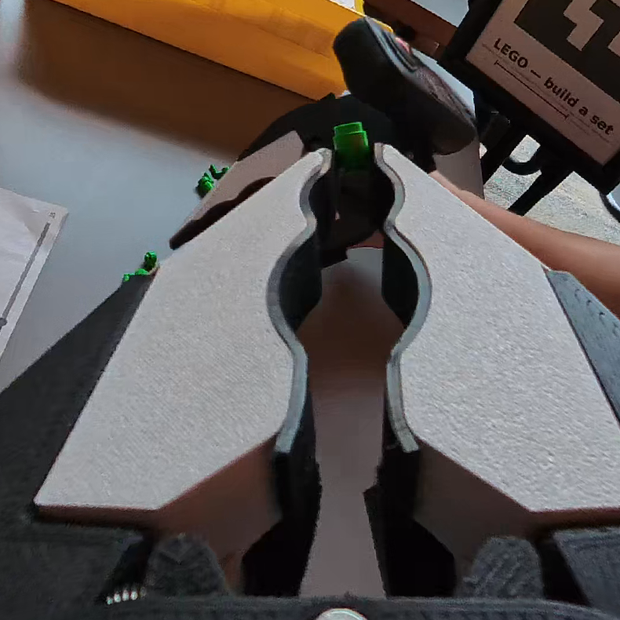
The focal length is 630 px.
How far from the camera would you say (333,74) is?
0.528m

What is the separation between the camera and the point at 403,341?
0.278ft

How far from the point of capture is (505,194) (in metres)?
1.835

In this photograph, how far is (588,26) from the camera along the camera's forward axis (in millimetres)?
578

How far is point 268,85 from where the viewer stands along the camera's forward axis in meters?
0.542

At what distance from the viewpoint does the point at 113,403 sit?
0.080 m

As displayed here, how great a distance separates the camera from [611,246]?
0.496m

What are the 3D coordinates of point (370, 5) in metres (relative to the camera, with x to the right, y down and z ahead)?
(0.078, -0.391, 0.741)

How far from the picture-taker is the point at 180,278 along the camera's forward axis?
0.097 metres

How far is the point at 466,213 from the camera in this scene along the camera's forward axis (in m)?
0.105
